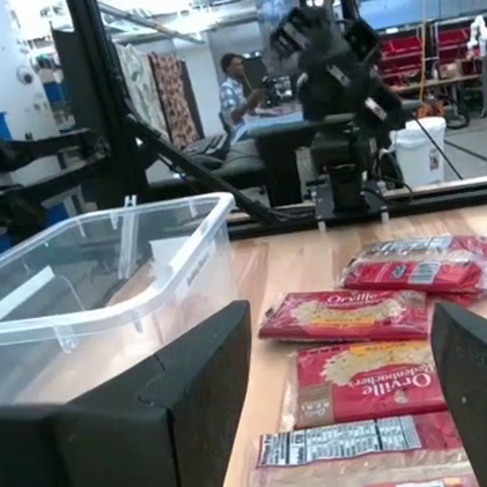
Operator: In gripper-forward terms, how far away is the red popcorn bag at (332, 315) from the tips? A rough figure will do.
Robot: Approx. 273 millimeters.
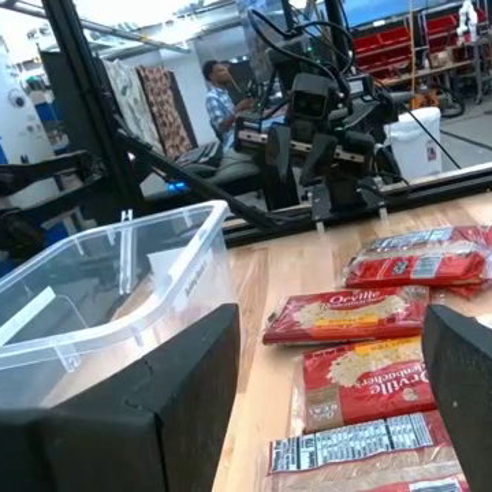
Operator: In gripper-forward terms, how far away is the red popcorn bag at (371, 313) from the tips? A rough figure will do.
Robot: Approx. 267 millimeters.
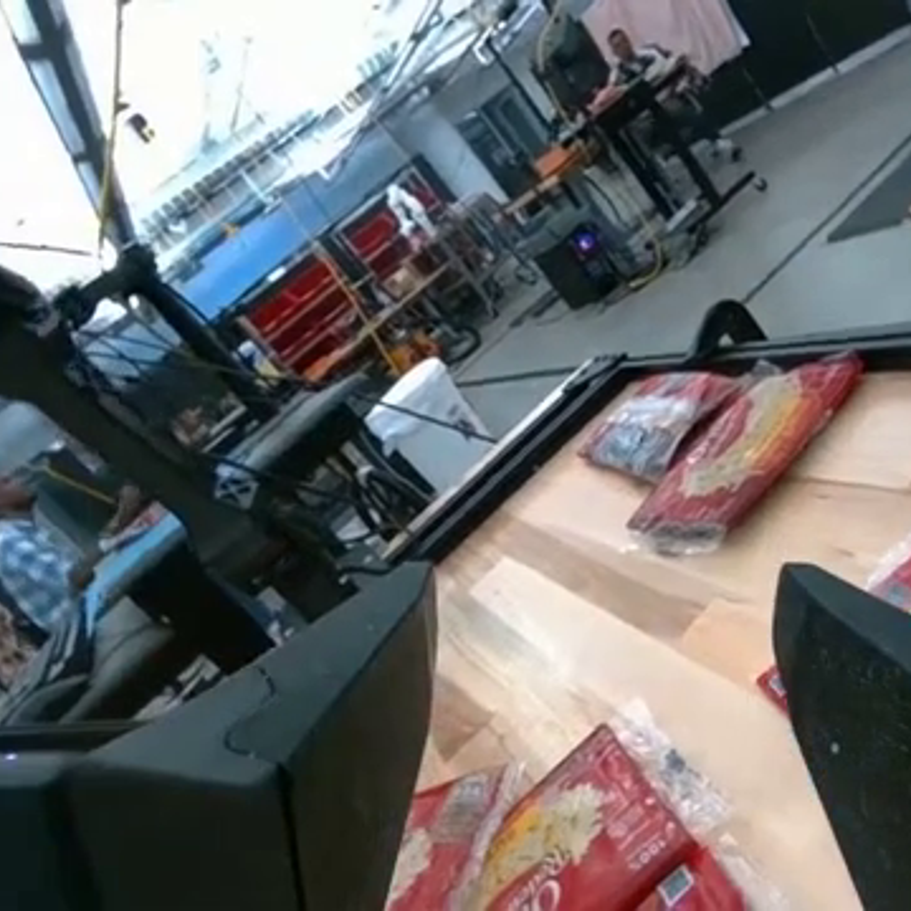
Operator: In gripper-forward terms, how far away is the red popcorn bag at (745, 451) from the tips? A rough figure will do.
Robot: Approx. 406 millimeters.
